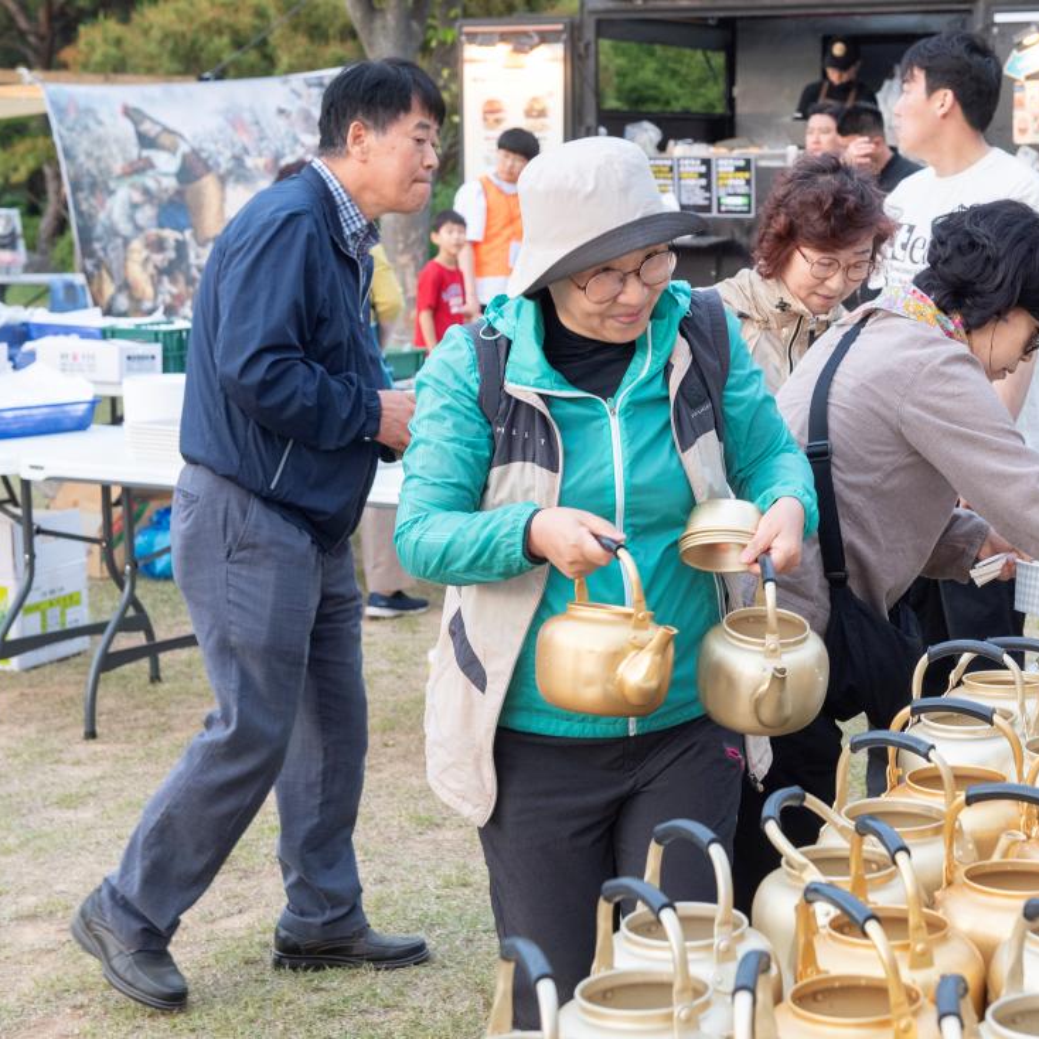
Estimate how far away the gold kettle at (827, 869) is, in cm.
167.0
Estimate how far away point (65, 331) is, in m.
7.066
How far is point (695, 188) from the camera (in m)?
9.633
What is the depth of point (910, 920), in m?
1.517
